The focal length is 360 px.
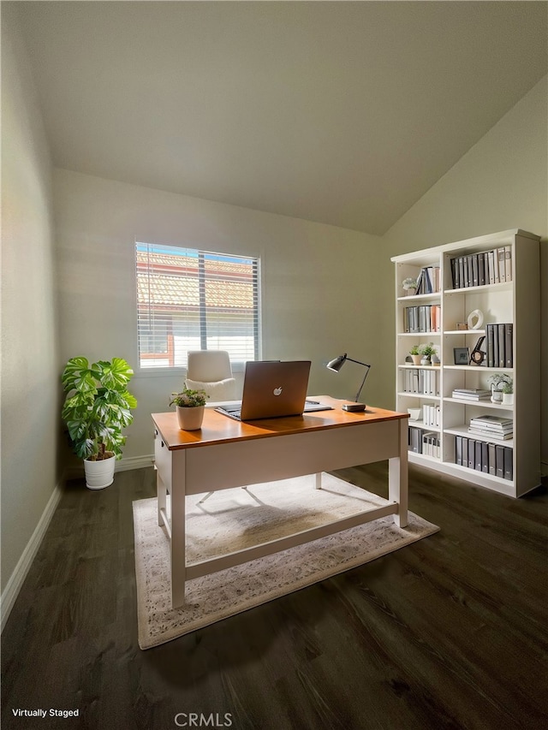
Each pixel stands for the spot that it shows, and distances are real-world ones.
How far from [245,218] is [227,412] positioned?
2.54m

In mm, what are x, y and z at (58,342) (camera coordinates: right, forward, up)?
(-1747, 2914, 181)

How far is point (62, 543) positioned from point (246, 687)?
1390mm

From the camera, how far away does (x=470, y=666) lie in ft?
3.99

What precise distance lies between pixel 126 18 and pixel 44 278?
1636 millimetres

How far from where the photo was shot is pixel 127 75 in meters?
2.37

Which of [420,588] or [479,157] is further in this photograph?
[479,157]

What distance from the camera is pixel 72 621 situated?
141 cm

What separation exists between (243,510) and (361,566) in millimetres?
886

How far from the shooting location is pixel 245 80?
252 cm

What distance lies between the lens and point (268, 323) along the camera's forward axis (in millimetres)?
3928

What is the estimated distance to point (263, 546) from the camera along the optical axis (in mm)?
1668

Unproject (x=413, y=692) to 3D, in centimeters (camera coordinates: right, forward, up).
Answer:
(43, 112, -102)

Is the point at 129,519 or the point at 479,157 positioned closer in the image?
the point at 129,519

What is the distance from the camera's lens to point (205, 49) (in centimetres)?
229

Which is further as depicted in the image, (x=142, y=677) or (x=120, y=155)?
(x=120, y=155)

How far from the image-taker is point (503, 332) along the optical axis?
2734 mm

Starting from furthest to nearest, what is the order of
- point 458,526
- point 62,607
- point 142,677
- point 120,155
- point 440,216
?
point 440,216 → point 120,155 → point 458,526 → point 62,607 → point 142,677

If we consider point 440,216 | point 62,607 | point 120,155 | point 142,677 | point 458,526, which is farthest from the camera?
point 440,216

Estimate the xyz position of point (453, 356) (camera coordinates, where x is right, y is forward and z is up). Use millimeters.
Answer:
(1581, 3166, 75)

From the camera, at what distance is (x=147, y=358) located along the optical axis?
3393 mm

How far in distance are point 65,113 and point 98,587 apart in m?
3.04

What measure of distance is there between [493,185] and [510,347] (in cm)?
159
